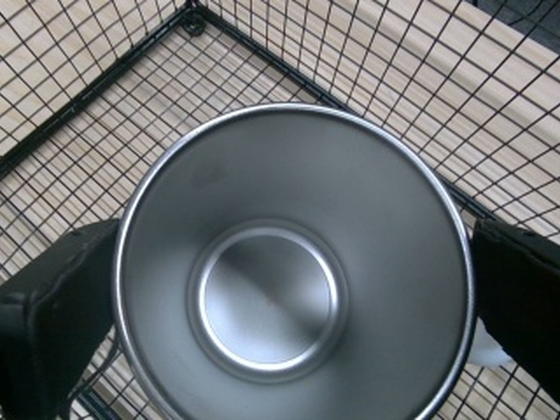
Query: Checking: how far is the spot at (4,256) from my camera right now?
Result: 0.190m
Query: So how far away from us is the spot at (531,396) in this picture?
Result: 0.189m
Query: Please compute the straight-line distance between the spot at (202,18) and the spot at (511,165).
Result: 0.214m
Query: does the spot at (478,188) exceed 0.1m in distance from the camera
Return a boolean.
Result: true
